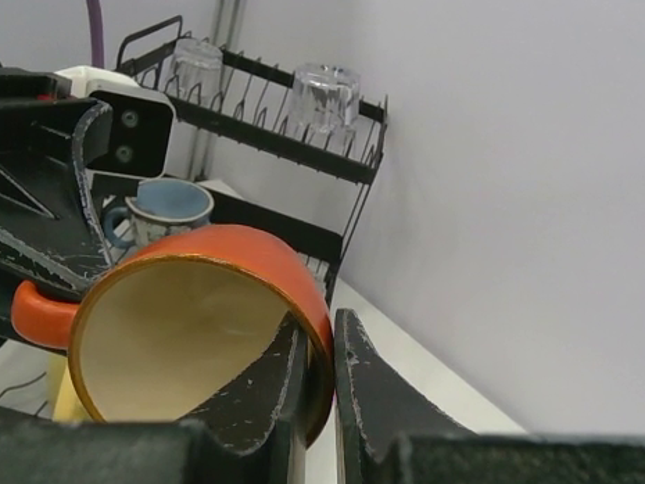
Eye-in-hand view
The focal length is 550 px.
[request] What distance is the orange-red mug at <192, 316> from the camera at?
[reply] The orange-red mug at <192, 316> appears at a camera distance of 16.2 cm.
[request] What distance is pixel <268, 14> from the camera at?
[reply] Pixel <268, 14> appears at a camera distance of 77.4 cm.
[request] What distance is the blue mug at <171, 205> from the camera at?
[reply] The blue mug at <171, 205> appears at a camera distance of 60.3 cm.
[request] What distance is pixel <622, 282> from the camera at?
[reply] Pixel <622, 282> appears at a camera distance of 53.3 cm.
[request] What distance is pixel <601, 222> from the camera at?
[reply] Pixel <601, 222> appears at a camera distance of 53.5 cm.
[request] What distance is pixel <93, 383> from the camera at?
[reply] Pixel <93, 383> appears at a camera distance of 13.7 cm.
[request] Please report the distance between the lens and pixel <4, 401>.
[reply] Along the camera's viewing axis, pixel <4, 401> is 45.8 cm out.
